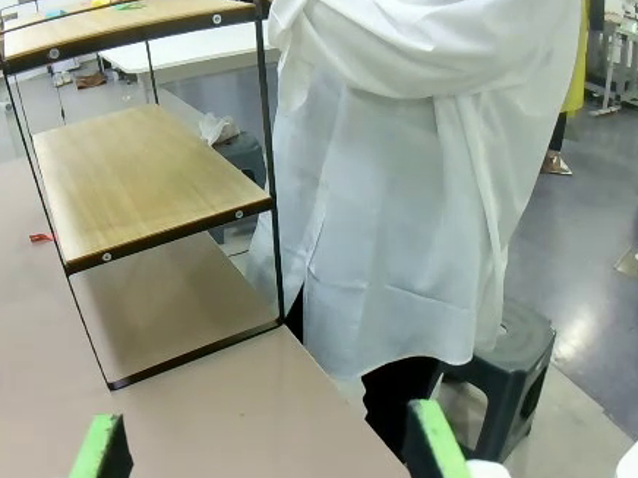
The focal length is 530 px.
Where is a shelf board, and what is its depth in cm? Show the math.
Location: (132, 181)
Opposite edges: (48, 206), (213, 152)
Size in pixels = sqrt((213 - 48)**2 + (206 - 152)**2) = 174 px
Real size ~ 19.6 cm
Depth = focal length * real size / size in pixels = 530 * 19.6 / 174 = 59.7 cm
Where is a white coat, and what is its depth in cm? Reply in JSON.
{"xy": [425, 73], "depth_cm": 39.0}
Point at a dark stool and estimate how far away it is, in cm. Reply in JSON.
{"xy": [509, 372], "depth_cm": 103.9}
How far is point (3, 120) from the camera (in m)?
3.613
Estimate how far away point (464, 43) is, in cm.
36.0
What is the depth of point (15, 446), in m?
0.472
